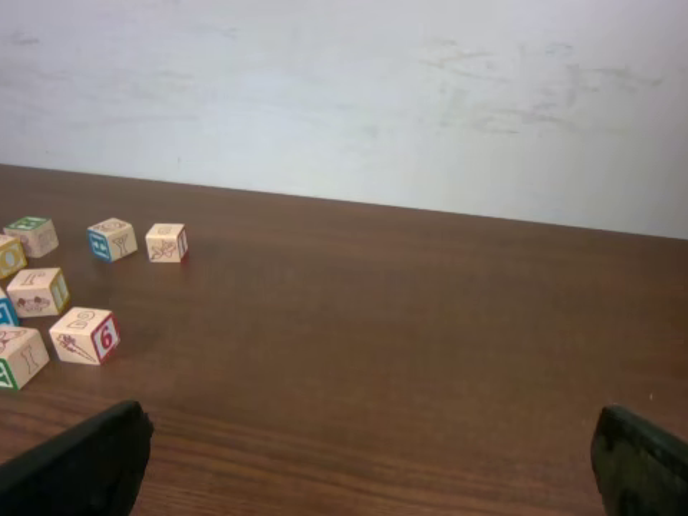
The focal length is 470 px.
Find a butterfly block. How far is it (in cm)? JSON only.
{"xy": [36, 291], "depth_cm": 37.0}
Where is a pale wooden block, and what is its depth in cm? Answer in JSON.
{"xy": [7, 357], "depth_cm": 30.0}
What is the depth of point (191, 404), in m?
0.313
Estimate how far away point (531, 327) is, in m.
0.409
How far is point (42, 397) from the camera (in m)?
0.311
